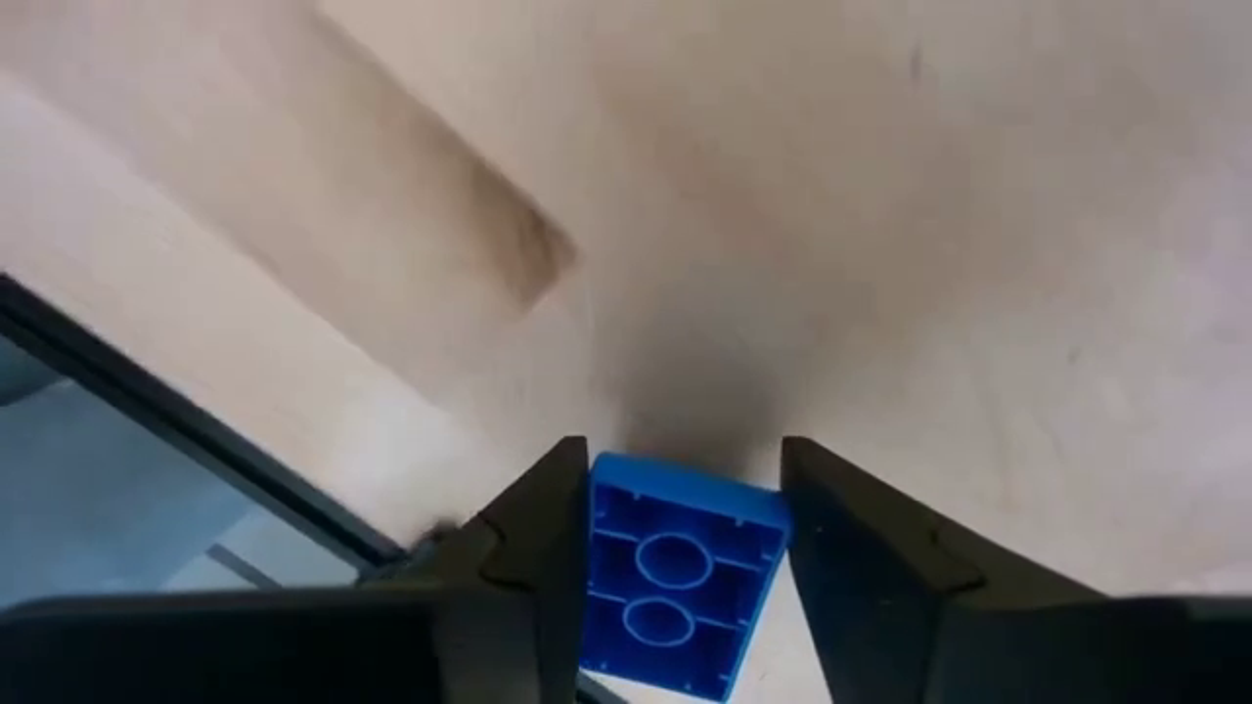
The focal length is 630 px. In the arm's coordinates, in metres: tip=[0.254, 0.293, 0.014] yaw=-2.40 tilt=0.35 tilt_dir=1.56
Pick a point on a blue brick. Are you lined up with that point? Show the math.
Blue brick: pixel (673, 573)
Where the gripper would land: (690, 463)
Offset right in the picture ~ 0.000 m
Offset up in the picture ~ -0.010 m
Picture right, in the arm's axes = (cos(yaw), sin(yaw)) = (cos(-2.40), sin(-2.40)) = (-0.737, -0.675)
Picture up, in the arm's axes = (-sin(yaw), cos(yaw)) = (0.675, -0.737)
Move = offset right * picture right + offset up * picture up = 0.000 * (-0.737, -0.675) + (-0.010) * (0.675, -0.737) = (-0.007, 0.007) m
New position = tip + move = (0.254, 0.293) + (-0.007, 0.007) = (0.247, 0.300) m
Distance to move = sqrt((-0.007)**2 + 0.007**2) = 0.010 m
Lined up (within 0.02 m)? 0.010 < 0.02, so yes
